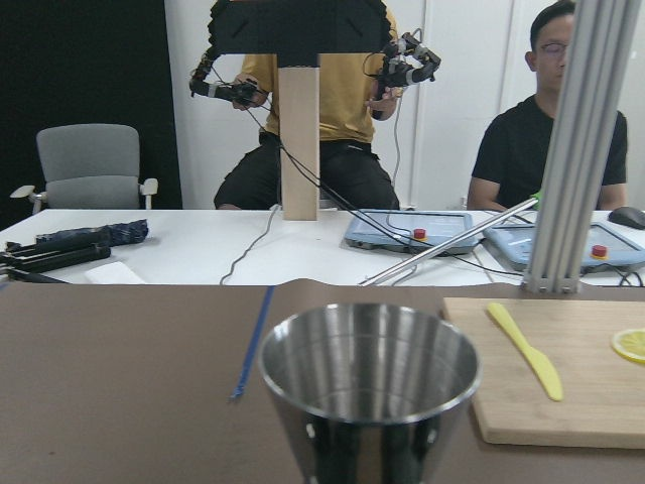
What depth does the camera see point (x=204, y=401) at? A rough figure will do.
459mm
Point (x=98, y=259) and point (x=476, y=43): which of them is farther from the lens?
point (x=476, y=43)
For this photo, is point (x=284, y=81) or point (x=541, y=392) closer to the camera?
point (x=541, y=392)
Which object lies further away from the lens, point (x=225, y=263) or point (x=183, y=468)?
point (x=225, y=263)
